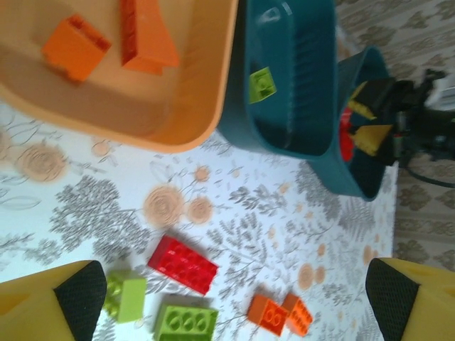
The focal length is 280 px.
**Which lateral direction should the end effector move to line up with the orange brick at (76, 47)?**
Left

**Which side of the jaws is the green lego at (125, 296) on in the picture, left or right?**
Left

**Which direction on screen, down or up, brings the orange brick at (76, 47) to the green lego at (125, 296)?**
Down

